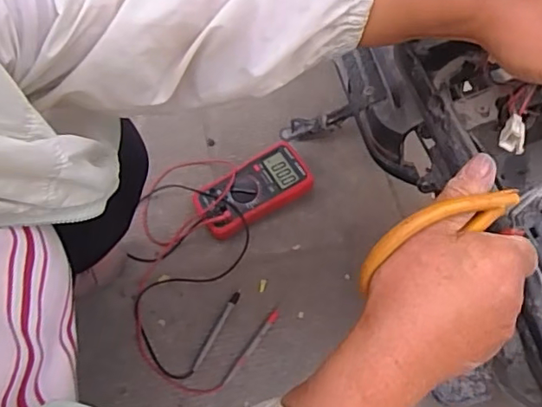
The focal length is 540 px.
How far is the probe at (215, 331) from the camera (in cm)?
78.2
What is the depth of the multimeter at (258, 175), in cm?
87.1
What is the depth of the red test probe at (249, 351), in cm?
77.5
